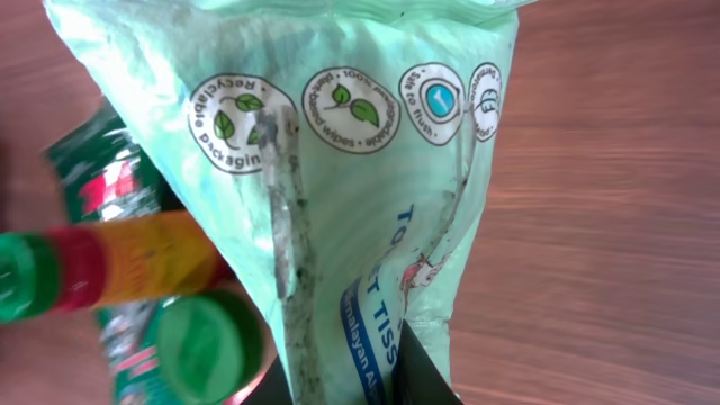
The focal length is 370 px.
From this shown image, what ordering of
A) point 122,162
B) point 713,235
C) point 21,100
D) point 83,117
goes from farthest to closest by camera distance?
1. point 21,100
2. point 83,117
3. point 122,162
4. point 713,235

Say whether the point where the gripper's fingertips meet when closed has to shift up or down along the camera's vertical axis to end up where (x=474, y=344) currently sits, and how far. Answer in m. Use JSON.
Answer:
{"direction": "down", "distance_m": 0.059}

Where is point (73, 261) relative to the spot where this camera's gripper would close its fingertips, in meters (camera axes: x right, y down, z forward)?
(-0.137, -0.006, 0.080)

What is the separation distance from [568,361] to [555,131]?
0.462 ft

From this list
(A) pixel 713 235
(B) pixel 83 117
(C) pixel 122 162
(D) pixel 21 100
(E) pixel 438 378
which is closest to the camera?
(E) pixel 438 378

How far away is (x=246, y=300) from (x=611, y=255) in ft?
0.708

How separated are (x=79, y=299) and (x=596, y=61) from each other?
0.316 m

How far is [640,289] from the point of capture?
20.7 centimetres

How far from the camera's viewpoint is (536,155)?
0.228m

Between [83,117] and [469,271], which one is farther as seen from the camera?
[83,117]

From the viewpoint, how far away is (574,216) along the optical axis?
0.722ft

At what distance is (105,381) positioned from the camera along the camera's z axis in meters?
0.351

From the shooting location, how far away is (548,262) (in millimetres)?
224

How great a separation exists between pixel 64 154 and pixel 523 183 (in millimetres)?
416

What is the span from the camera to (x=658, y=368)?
0.203m

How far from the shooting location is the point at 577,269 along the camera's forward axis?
219 millimetres

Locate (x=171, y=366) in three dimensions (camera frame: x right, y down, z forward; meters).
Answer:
(-0.112, 0.099, 0.218)

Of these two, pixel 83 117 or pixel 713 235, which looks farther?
pixel 83 117

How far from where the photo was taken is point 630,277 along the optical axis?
0.209 metres

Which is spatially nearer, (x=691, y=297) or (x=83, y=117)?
(x=691, y=297)

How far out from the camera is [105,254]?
7.42 inches

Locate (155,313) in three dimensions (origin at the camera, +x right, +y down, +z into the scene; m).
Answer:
(-0.160, 0.089, 0.288)

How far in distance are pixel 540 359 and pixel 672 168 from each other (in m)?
0.135

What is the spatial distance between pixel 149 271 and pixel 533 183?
0.238m

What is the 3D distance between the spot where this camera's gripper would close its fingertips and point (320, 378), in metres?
0.033

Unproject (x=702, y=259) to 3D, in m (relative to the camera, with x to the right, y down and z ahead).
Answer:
(0.190, 0.032, 0.198)

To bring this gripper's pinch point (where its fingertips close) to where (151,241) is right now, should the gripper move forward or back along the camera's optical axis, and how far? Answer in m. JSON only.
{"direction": "forward", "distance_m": 0.118}
